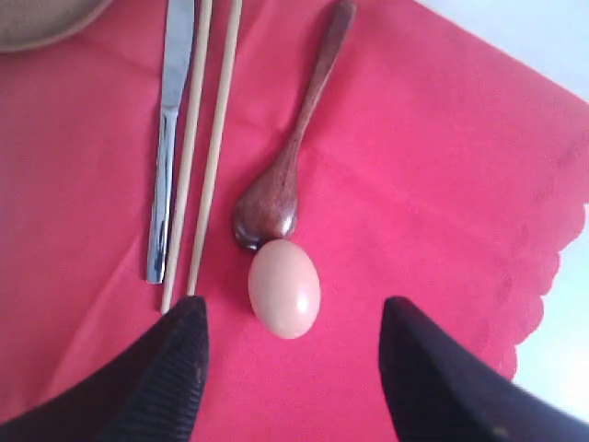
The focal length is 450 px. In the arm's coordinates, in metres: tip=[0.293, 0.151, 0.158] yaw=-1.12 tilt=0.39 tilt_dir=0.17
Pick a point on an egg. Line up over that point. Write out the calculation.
Egg: at (282, 278)
Spot straight below the gripper: (261, 266)
Gap right in the image ≈ 0.012 m
Gap up in the image ≈ -0.006 m
Image right, in the arm's axes = (cos(yaw), sin(yaw)) = (cos(-1.12), sin(-1.12)) = (0.436, -0.900)
Image up, in the arm's axes = (-sin(yaw), cos(yaw)) = (0.900, 0.436)
Move = gap right × image right + gap up × image up = 0.012 × (0.436, -0.900) + (-0.006) × (0.900, 0.436) = (0.000, -0.013) m
Goal = tip + move = (0.293, 0.151) + (0.000, -0.013) = (0.293, 0.138) m
Length of the move = √(0.000² + (-0.013)²) = 0.013 m
Already lined up (within 0.02 m)? 0.013 < 0.02, so yes
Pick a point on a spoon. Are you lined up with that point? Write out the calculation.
Spoon: at (264, 215)
Spot straight below the gripper: (261, 266)
Gap right in the image ≈ 0.003 m
Gap up in the image ≈ 0.029 m
Image right, in the arm's axes = (cos(yaw), sin(yaw)) = (cos(-1.12), sin(-1.12)) = (0.436, -0.900)
Image up, in the arm's axes = (-sin(yaw), cos(yaw)) = (0.900, 0.436)
Move = gap right × image right + gap up × image up = 0.003 × (0.436, -0.900) + 0.029 × (0.900, 0.436) = (0.027, 0.010) m
Goal = tip + move = (0.293, 0.151) + (0.027, 0.010) = (0.320, 0.161) m
Length of the move = √(0.027² + 0.010²) = 0.029 m
Lined up (within 0.02 m)? 0.029 ≥ 0.02, so no
